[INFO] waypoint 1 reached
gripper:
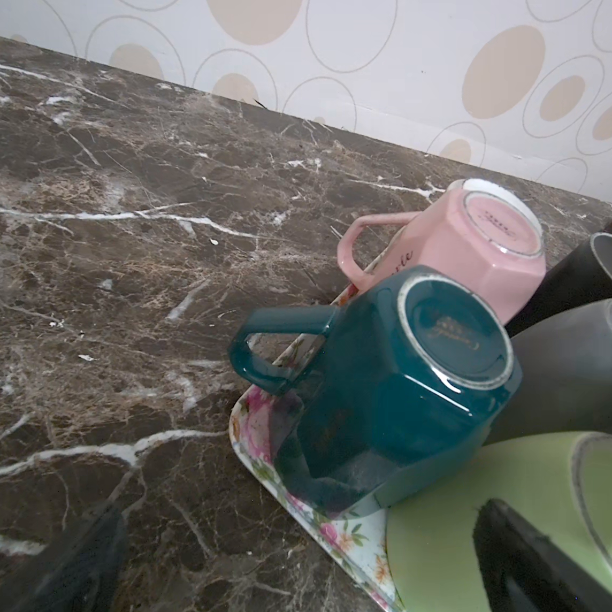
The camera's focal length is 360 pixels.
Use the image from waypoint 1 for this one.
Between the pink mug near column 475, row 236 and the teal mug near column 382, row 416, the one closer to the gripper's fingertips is the teal mug.
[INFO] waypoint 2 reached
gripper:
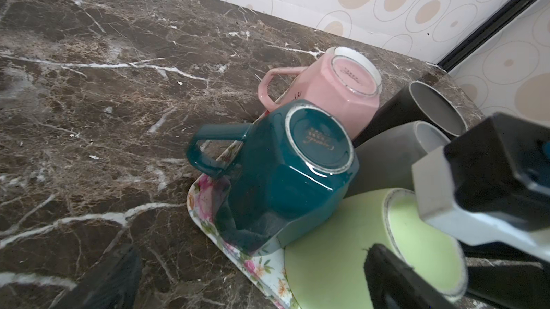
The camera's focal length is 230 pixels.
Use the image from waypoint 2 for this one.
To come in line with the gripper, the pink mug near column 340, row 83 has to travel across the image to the left.
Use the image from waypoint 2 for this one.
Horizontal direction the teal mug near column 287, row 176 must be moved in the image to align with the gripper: left.
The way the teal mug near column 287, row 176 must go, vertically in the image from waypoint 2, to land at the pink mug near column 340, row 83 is up.
